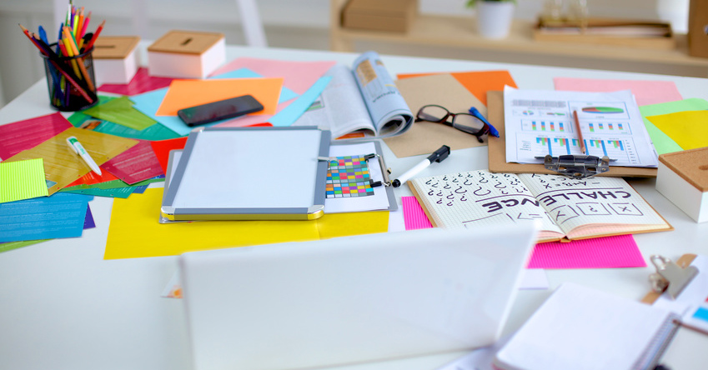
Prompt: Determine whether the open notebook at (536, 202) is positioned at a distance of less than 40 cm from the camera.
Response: No.

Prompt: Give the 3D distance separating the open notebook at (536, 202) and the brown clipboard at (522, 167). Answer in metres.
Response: Roughly 0.087 m.

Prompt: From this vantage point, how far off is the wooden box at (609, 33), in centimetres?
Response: Roughly 188.2 cm.

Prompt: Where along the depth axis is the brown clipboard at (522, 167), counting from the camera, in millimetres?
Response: Roughly 1048 mm.

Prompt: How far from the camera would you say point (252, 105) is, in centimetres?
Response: Roughly 121.6 cm.

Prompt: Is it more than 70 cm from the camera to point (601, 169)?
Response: Yes.

